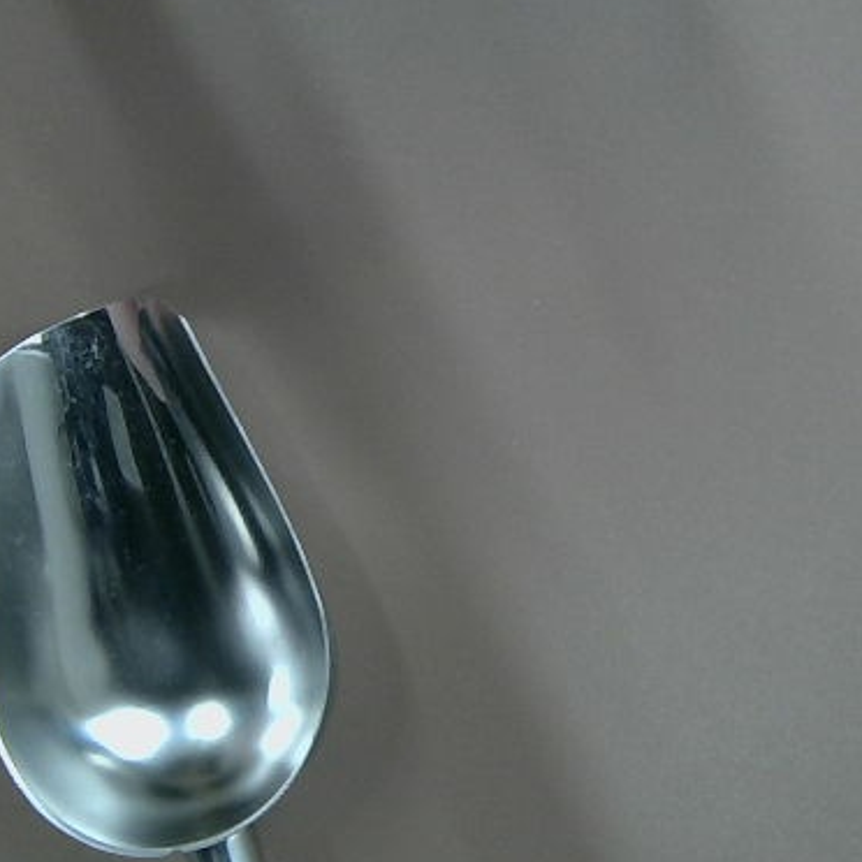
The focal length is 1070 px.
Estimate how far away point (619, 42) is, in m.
0.29
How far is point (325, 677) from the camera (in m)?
0.27
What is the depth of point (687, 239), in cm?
29.2
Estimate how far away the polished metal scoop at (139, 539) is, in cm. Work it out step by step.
Actual size ≈ 14.6 cm
Edge pixels: (111, 307), (179, 854)
Size in the image = √((179 − 111)² + (854 − 307)²) = 551 px
Distance from the camera = focal length × actual size / size in the image = 1070 × 14.6 / 551 = 28.4 cm
